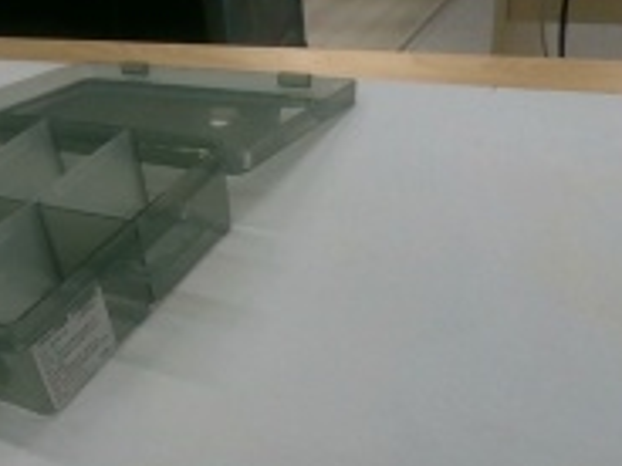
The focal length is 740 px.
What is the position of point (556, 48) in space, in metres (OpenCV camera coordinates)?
(0.482, -0.362, 1.551)

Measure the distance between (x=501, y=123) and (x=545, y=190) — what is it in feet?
0.231

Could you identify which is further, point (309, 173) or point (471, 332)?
point (309, 173)

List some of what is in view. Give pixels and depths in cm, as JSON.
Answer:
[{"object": "box", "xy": [5, 217], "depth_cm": 26.4}]

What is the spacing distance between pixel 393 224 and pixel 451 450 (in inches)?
5.03

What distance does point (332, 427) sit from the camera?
0.716ft

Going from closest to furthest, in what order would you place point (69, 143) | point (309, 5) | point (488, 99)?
1. point (69, 143)
2. point (488, 99)
3. point (309, 5)

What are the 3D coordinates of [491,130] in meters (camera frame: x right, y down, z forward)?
(0.088, -0.050, 0.380)

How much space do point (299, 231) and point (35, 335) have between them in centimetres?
13.4

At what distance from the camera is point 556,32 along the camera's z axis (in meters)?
1.536

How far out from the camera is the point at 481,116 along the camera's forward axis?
1.293 feet

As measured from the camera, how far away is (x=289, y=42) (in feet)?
7.335

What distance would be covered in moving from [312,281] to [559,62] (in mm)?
285

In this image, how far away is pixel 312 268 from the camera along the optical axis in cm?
29.5

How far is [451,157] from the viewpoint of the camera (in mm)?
361

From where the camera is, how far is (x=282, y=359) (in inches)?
9.78

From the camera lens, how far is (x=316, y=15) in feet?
9.675

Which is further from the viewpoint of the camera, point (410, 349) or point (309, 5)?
point (309, 5)
